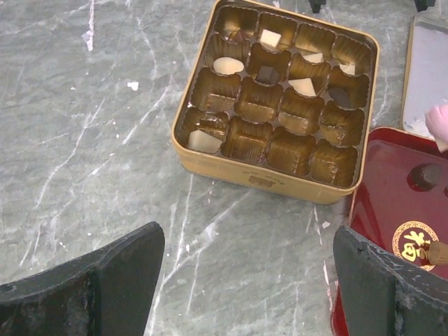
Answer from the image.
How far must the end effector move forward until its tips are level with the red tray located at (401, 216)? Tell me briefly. Estimated 132 mm.
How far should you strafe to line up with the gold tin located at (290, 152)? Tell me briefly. That's 35 mm to the right.
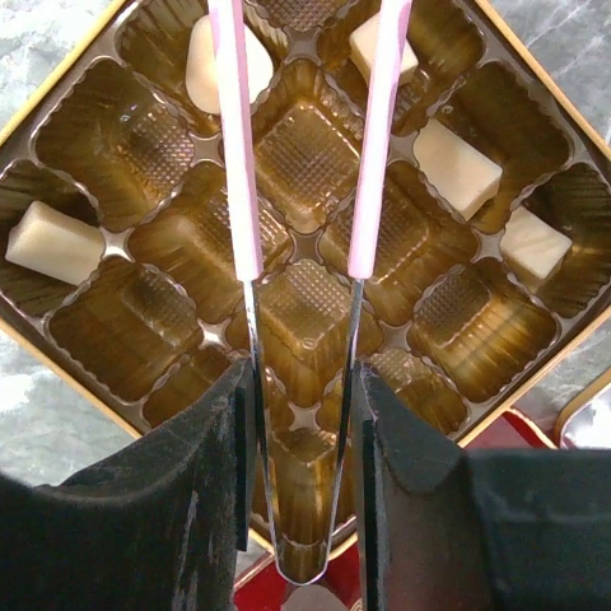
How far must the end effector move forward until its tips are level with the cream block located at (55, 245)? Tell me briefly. Estimated 62 mm.
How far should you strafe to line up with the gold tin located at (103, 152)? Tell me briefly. That's 78 mm to the left.
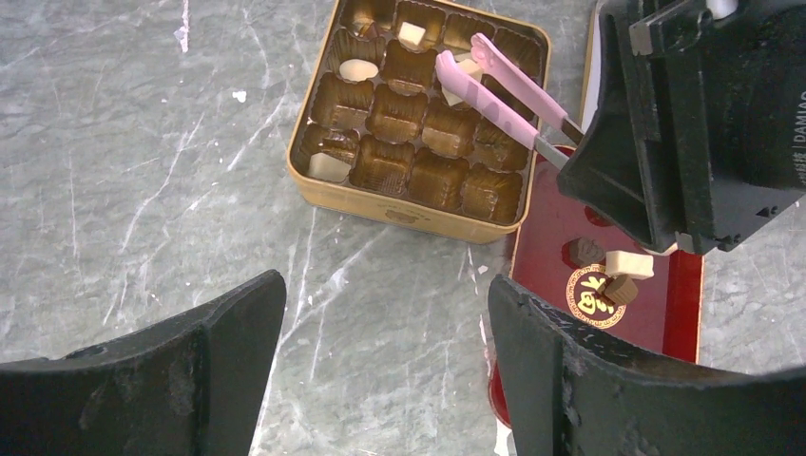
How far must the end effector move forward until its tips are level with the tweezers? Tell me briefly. Estimated 169 mm.
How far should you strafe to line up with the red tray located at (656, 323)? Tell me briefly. That's 227 mm to the right.
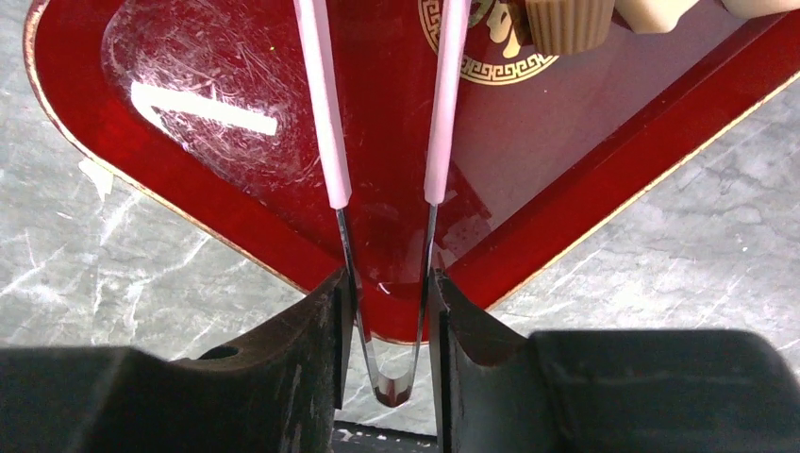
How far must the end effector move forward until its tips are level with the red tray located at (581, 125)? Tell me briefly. Estimated 45 mm.
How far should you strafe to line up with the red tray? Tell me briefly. That's 70 mm to the right.
